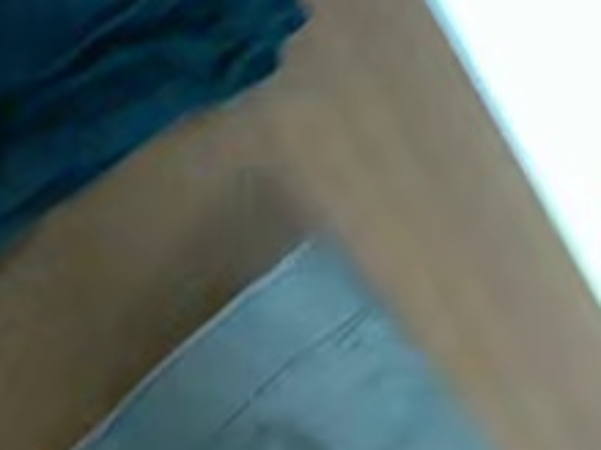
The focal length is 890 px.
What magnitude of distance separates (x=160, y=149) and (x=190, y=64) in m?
0.04

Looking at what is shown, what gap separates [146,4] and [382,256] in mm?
165

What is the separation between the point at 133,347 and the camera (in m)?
0.34

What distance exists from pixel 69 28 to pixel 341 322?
0.17m

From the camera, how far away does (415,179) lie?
1.513 ft

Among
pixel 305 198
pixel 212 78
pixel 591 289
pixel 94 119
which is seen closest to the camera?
pixel 94 119

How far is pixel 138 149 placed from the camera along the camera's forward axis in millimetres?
366

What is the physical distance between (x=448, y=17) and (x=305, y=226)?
173 millimetres

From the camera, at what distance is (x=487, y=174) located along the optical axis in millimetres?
495

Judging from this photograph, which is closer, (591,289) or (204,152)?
(204,152)

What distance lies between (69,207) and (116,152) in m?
0.03

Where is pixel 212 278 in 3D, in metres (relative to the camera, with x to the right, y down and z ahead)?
(-0.037, 0.023, 0.370)

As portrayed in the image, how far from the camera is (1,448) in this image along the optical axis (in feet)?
0.97

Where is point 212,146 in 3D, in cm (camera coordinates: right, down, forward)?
(-3.8, -3.3, 39.0)

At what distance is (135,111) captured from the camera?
355 mm

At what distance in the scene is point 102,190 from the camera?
351mm

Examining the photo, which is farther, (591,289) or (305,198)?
(591,289)

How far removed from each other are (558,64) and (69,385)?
0.31 metres

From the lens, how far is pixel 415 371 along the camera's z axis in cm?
42.0

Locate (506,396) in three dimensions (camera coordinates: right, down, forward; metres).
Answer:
(0.105, 0.088, 0.455)

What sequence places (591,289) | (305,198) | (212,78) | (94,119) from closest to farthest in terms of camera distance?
1. (94,119)
2. (212,78)
3. (305,198)
4. (591,289)

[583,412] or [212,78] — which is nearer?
[212,78]

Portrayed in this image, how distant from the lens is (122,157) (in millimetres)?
356
